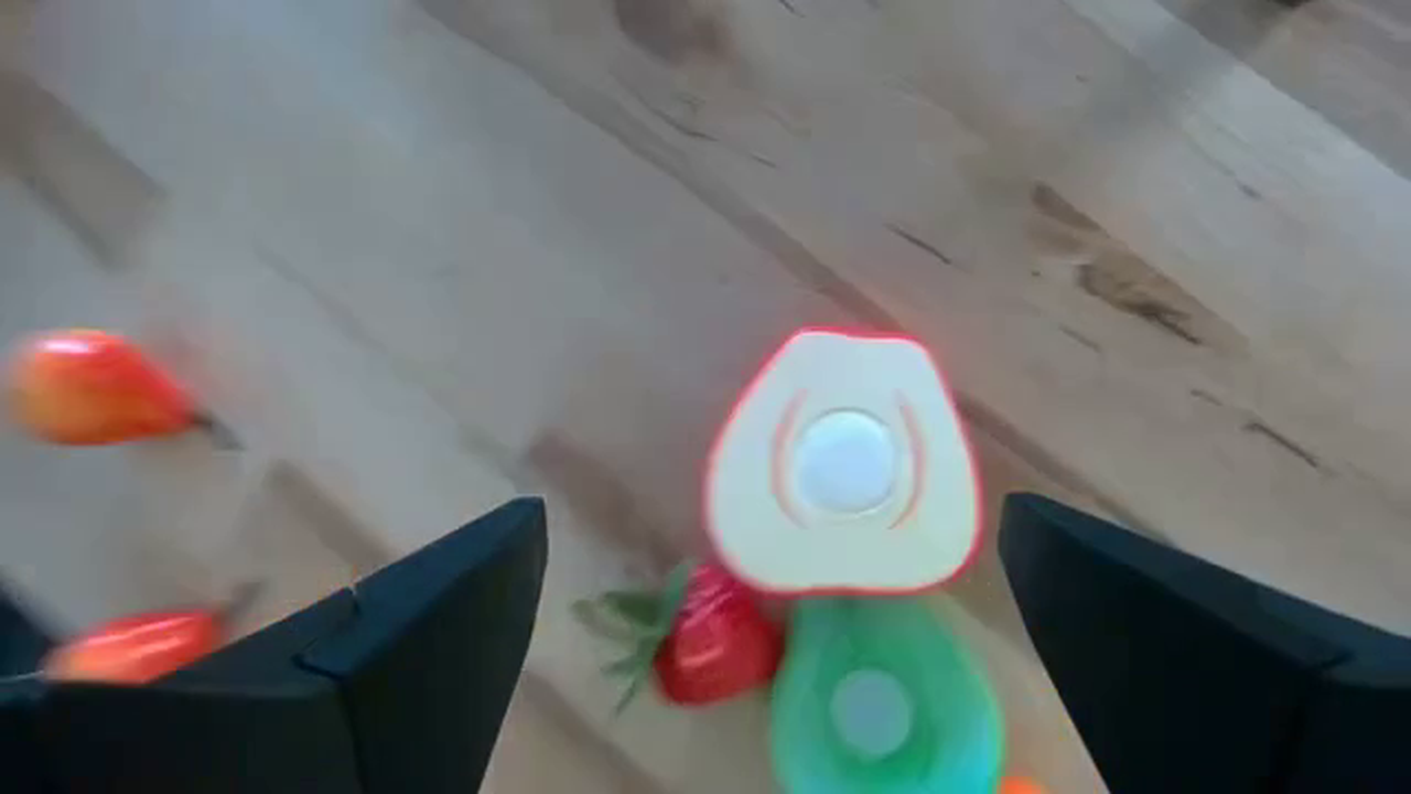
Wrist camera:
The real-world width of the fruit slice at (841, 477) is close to 5.2 cm.
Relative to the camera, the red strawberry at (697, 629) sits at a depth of 15.6 cm.
